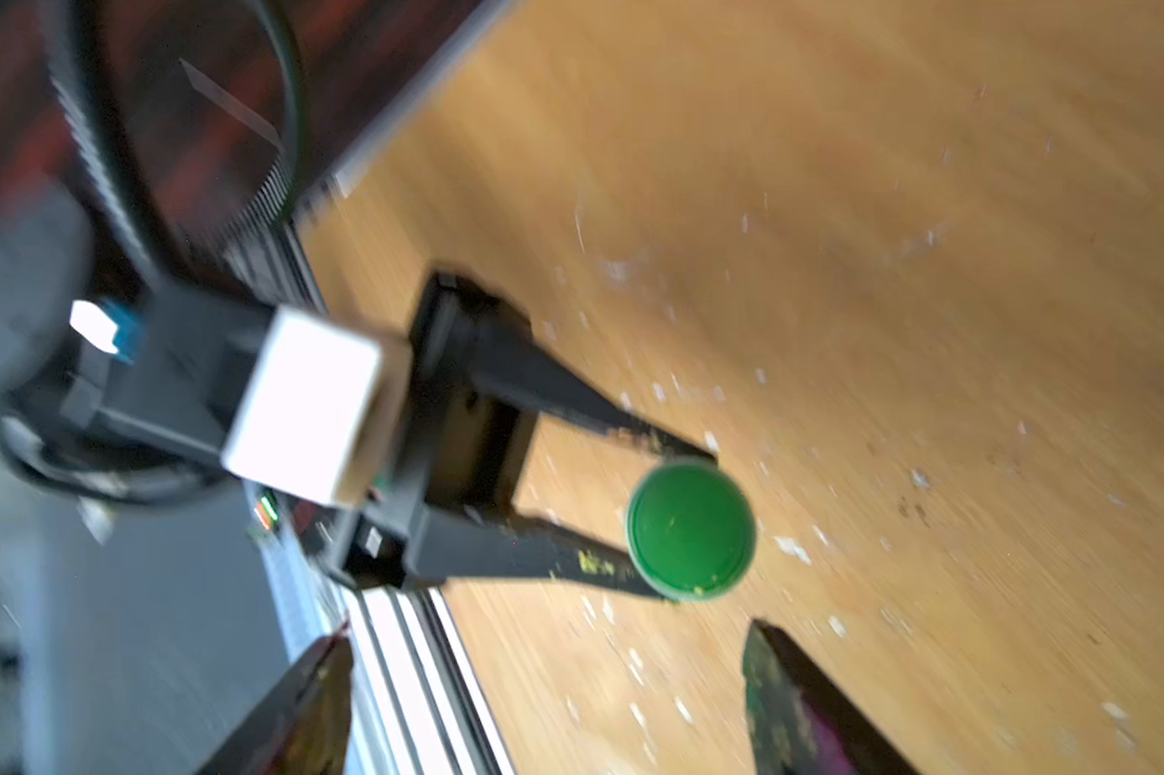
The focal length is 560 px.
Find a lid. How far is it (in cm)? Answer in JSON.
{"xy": [689, 528], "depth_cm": 14.1}
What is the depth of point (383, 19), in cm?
62.6
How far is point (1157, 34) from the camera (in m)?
0.327
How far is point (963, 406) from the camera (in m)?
0.322
